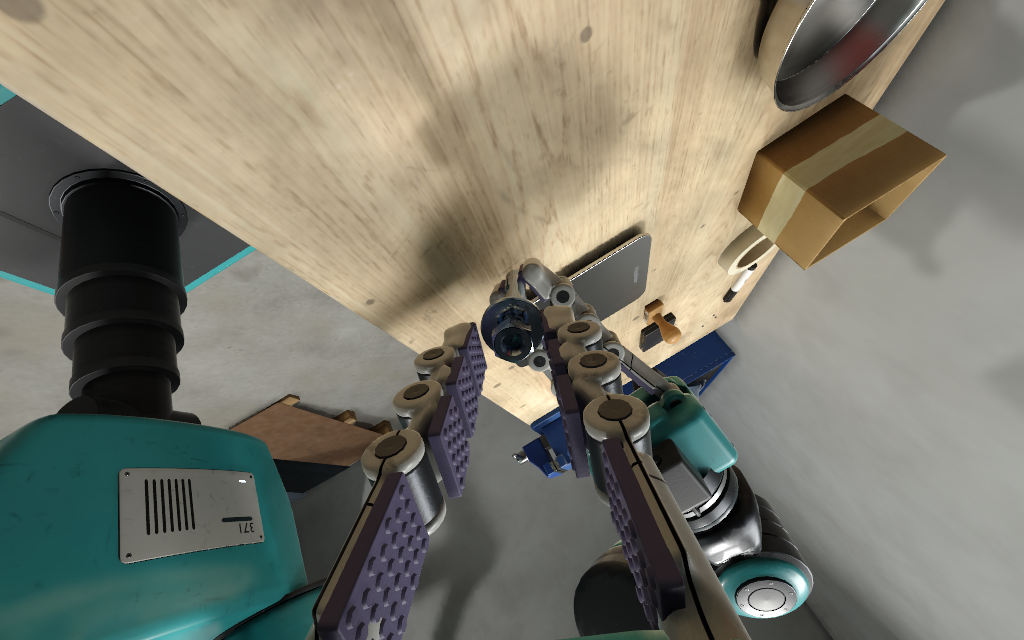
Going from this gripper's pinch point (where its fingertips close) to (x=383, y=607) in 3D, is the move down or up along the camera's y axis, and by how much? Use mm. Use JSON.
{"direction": "down", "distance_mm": 37}

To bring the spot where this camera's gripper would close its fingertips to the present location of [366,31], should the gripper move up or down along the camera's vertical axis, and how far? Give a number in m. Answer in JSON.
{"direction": "up", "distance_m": 0.153}

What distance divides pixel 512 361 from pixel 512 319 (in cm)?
1.7

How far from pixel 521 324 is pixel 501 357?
0.052ft

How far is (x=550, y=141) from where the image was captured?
0.294 meters

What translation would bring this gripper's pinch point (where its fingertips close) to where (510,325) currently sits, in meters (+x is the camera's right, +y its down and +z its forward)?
(-0.001, -0.013, 0.008)

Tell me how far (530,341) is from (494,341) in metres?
0.015

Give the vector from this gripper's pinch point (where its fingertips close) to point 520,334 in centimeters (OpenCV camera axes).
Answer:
(0.3, -1.0, 0.9)

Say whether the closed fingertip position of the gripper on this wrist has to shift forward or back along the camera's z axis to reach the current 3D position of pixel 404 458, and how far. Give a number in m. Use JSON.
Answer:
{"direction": "back", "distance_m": 0.059}

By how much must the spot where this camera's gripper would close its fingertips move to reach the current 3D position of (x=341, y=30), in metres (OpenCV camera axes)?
(-0.079, -0.150, 0.034)

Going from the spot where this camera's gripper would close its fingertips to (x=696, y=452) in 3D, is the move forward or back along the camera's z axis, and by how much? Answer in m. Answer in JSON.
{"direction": "forward", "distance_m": 0.094}

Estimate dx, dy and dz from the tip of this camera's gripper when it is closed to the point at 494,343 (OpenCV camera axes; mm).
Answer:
(-7, -6, 11)

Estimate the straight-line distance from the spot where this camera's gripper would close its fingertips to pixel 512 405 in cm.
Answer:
65.3

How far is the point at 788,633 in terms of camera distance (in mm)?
2143

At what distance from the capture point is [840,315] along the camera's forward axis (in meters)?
0.758

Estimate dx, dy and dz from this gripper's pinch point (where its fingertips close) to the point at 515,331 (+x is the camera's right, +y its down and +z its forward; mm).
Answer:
(1, -11, 9)

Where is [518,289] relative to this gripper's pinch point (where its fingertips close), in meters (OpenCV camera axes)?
(0.003, -0.032, 0.061)

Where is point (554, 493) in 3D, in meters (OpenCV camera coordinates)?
(0.292, 1.192, 2.701)

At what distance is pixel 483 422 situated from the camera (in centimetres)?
301.4

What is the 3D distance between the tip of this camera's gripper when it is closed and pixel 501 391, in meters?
0.549
